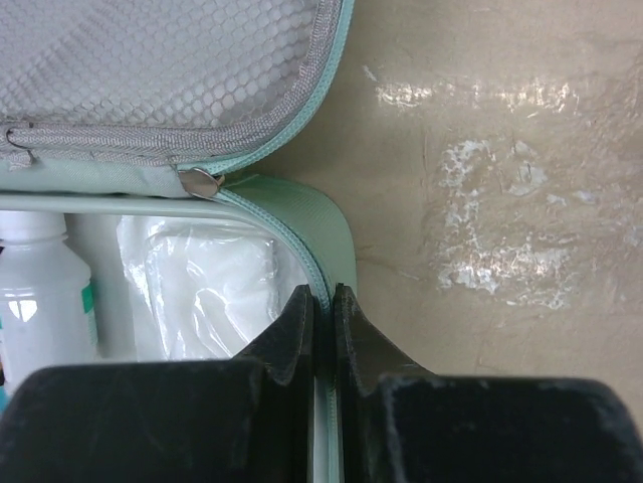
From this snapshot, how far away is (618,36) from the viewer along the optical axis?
16.1cm

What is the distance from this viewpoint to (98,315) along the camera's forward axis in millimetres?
221

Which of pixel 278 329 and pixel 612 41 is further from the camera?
pixel 612 41

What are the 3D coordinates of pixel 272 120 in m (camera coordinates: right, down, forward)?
(-0.016, -0.036, 0.113)

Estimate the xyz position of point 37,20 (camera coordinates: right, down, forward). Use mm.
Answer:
(-98, -76, 131)

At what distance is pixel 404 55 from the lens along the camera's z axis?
0.580 feet

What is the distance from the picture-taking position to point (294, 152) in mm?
197

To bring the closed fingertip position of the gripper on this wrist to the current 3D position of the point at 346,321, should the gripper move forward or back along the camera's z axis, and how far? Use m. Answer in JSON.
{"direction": "back", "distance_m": 0.045}

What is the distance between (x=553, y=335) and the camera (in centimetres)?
19.8

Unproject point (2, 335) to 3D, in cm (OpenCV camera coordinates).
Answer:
(-15.7, 4.2, 18.7)

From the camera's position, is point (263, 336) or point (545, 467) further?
point (263, 336)

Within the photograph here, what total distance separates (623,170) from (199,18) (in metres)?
0.182

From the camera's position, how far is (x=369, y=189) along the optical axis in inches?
7.68

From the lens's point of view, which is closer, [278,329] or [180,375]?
[180,375]

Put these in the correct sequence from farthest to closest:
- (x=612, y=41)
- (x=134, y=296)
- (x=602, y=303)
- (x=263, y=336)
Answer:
1. (x=134, y=296)
2. (x=602, y=303)
3. (x=612, y=41)
4. (x=263, y=336)

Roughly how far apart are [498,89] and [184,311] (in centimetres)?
18.4

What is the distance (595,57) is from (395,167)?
0.094 m

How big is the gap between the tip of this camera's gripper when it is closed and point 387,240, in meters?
0.063

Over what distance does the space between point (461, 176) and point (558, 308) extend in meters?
0.082

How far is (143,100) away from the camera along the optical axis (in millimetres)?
119

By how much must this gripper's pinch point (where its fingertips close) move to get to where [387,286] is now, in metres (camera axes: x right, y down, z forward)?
(0.031, 0.002, 0.057)

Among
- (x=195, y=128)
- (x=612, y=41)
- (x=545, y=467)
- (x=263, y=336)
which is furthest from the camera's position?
(x=612, y=41)

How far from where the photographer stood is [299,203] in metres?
0.155

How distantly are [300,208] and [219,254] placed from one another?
62 mm

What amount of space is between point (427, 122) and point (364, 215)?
53 millimetres

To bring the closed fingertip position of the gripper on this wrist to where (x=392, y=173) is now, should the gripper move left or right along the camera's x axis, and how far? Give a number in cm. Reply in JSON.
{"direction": "right", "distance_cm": 3.2}

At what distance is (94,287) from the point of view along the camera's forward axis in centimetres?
21.6
